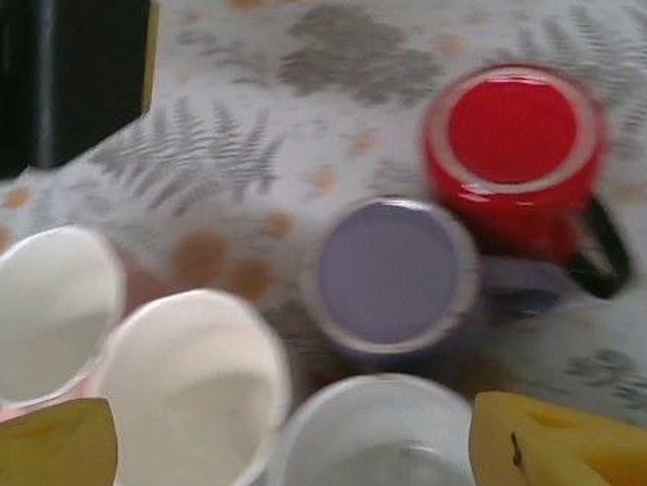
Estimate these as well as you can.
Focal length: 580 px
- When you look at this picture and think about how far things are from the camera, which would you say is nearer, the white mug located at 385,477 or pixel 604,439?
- Pixel 604,439
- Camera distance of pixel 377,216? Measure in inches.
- 10.5 inches
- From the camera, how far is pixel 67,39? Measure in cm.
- 13.8 centimeters
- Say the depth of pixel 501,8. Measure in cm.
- 40.4 centimeters
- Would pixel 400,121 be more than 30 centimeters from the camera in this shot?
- Yes
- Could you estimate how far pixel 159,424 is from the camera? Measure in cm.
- 25.7 centimeters
